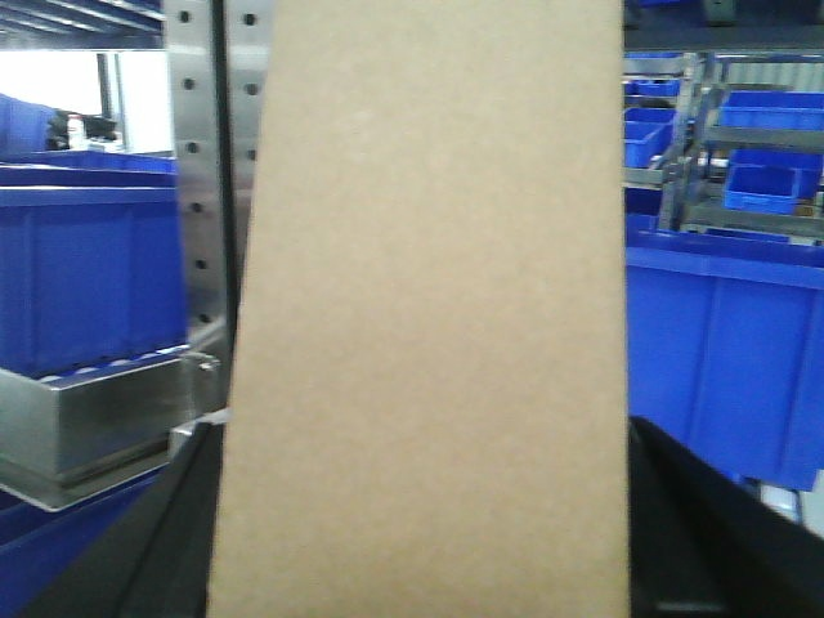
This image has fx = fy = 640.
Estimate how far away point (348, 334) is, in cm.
7.8
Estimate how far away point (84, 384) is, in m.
0.52
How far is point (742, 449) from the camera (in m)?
0.50
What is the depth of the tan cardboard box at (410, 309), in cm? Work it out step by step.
Real size ≈ 4.7 cm
Edges: (241, 309), (625, 309)
Size in the image = 625 - 241 = 384 px
Depth = focal length × real size / size in the image = 640 × 4.7 / 384 = 7.8 cm
